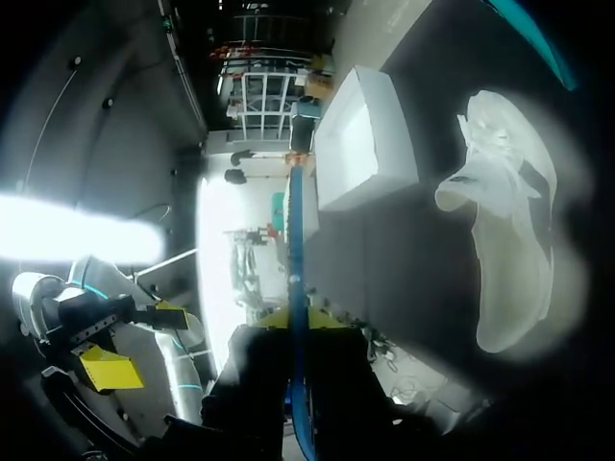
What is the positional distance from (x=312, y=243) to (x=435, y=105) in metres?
0.997

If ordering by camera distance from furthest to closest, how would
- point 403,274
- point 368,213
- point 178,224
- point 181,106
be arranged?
1. point 178,224
2. point 181,106
3. point 368,213
4. point 403,274

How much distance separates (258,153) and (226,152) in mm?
859

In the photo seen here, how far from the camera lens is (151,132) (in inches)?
96.44

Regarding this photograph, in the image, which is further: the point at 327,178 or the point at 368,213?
the point at 327,178

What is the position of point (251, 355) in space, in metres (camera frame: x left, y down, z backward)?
(0.020, 0.050, -0.070)

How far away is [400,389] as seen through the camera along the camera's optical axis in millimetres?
1225

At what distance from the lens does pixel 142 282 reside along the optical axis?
2659 mm

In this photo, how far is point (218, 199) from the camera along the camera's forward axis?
14.685ft

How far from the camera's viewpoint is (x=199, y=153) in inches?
173.23

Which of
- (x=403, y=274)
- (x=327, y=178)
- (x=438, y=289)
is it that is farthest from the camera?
(x=327, y=178)

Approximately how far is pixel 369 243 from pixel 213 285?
439.9 centimetres

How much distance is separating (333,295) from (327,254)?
0.623 ft

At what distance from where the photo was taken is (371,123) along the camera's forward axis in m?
0.320

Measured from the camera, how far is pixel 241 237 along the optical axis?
5.436 ft

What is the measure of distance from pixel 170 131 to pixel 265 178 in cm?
247.4

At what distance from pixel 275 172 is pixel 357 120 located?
4.335 meters

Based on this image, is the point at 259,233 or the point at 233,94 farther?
the point at 233,94

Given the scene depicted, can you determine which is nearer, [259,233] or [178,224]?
[259,233]

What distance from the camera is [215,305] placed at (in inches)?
163.35

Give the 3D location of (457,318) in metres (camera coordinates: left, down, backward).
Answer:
(-0.257, 0.139, -0.236)

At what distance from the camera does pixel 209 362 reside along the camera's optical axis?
407.0 cm

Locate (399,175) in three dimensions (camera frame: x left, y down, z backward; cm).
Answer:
(-17.7, -10.5, -32.5)
